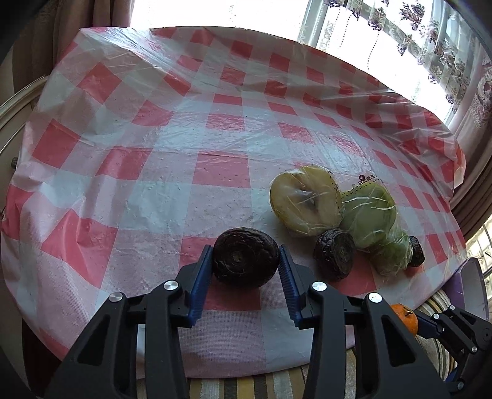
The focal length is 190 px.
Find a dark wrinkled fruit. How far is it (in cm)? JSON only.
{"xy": [246, 255], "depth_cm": 10.7}
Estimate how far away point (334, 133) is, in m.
0.329
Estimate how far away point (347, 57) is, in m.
0.463
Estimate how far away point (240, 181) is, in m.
0.186
